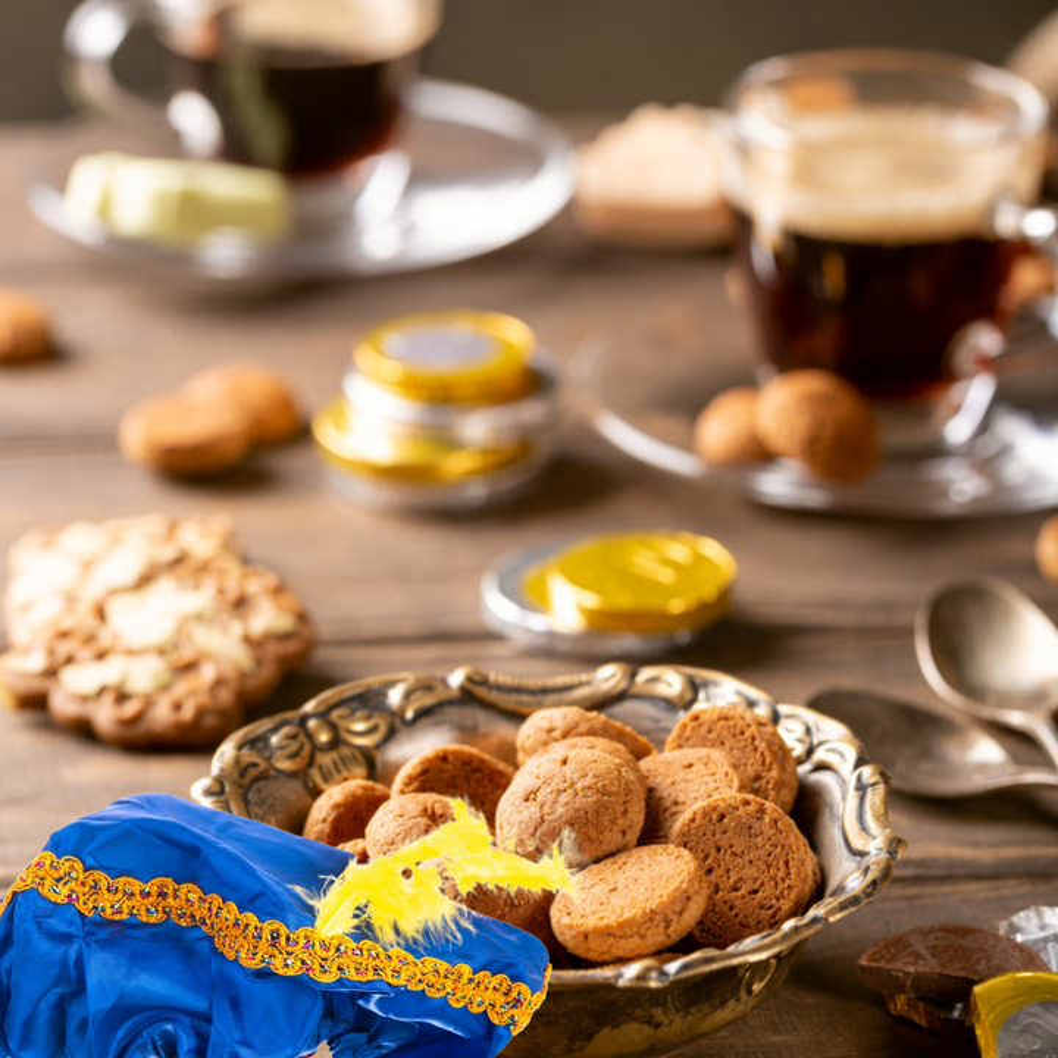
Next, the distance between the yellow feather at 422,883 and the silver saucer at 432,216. 293 mm.
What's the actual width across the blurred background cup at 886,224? 65 mm.
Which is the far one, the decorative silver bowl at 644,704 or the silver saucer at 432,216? The silver saucer.
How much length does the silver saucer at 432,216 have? 139 mm.
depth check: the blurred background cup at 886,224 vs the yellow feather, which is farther The blurred background cup.
